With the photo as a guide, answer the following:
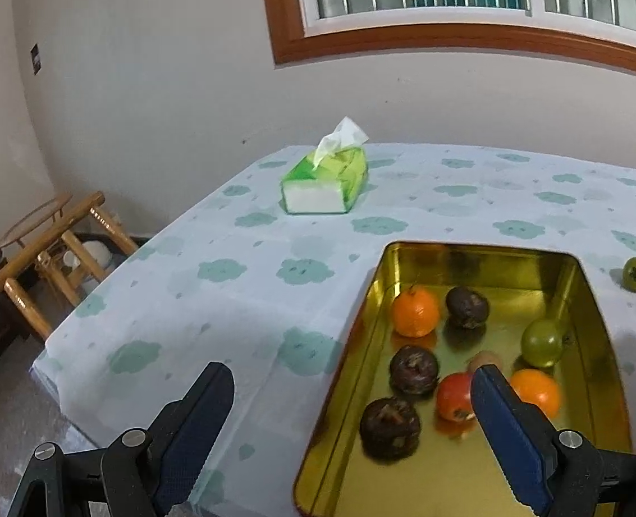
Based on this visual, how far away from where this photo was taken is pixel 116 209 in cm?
174.8

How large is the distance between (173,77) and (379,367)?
51.68 inches

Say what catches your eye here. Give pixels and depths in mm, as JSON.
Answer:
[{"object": "tray", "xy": [596, 319], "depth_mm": 184}]

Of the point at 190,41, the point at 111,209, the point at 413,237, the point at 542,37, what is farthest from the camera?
the point at 111,209

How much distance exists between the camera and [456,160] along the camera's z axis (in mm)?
588

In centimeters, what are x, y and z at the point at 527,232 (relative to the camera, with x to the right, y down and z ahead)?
(25.2, -3.4, 36.2)

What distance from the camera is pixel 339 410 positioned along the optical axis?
0.637 feet

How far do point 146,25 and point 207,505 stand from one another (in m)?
1.521

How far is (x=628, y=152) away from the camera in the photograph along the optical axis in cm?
60.0

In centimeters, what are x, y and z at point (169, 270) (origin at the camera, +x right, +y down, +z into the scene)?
(-19.6, 1.5, 42.7)

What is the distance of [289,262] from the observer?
392 mm

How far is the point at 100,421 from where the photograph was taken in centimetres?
23.6

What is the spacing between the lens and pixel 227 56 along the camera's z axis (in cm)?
98.5

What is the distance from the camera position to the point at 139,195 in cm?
157.1

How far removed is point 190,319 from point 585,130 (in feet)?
3.130

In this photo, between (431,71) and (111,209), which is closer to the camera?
(431,71)

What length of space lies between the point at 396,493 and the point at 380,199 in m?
0.399

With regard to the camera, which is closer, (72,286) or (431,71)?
(72,286)
